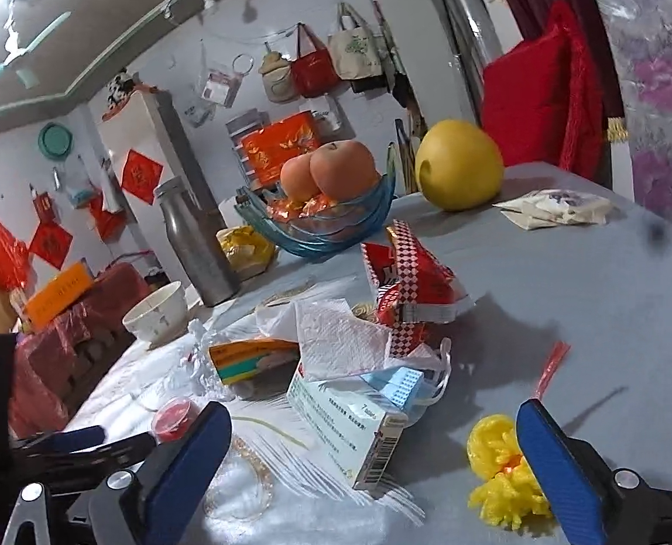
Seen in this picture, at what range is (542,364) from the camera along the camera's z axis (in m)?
0.180

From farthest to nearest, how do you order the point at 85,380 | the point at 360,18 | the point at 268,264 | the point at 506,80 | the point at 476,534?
the point at 360,18
the point at 85,380
the point at 506,80
the point at 268,264
the point at 476,534

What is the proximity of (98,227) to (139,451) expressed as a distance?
2.994m

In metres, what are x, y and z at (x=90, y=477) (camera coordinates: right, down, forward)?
(-0.142, 0.107, 0.142)

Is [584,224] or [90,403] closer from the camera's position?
[584,224]

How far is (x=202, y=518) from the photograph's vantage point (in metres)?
0.172

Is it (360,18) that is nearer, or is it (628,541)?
(628,541)

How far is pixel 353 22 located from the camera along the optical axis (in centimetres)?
190.9

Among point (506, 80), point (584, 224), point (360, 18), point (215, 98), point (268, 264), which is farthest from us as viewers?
point (215, 98)

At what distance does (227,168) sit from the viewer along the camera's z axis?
2.463 metres

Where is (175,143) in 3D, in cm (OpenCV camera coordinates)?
(-115.3, -93.0, 228.2)

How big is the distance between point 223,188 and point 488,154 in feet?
7.863

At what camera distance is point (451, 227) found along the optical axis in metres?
0.423

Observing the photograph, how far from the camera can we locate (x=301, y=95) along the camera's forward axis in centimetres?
214.1

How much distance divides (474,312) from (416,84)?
204.8 cm

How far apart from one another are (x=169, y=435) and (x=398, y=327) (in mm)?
184

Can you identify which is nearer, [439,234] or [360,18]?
[439,234]

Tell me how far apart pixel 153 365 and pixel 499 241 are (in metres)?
0.440

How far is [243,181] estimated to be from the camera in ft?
8.149

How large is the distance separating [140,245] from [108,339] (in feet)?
4.548

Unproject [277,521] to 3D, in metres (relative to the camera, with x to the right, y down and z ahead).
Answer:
(-0.035, 0.130, 0.157)

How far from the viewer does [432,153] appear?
0.446 metres

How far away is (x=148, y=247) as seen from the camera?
2.697 meters
